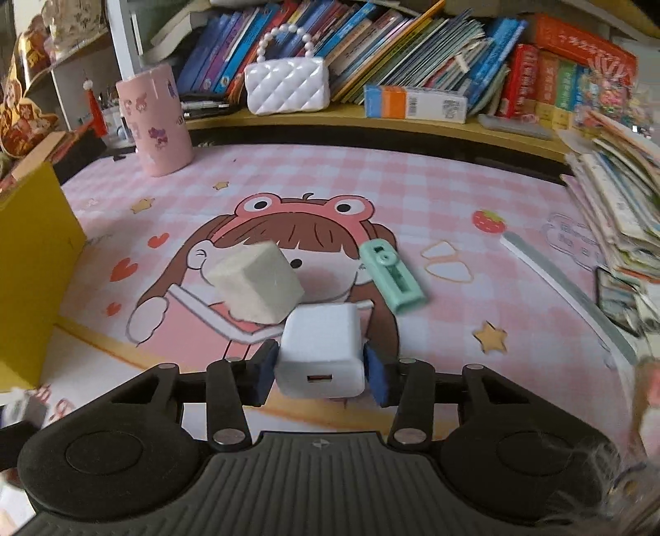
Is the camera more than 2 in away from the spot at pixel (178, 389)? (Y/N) Y
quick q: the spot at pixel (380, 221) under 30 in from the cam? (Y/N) Y
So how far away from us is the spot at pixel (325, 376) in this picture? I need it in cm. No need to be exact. The camera is separated from the spot at pixel (325, 376) by 12 cm.
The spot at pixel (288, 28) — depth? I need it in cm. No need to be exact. The spot at pixel (288, 28) is at a depth of 36 cm.
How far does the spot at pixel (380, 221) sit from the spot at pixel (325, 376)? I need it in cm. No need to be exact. The straight-line distance between the spot at pixel (325, 376) and the spot at pixel (380, 221) is 19 cm.
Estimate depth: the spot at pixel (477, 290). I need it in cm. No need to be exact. In camera coordinates, the spot at pixel (477, 290) has a depth of 22 cm.
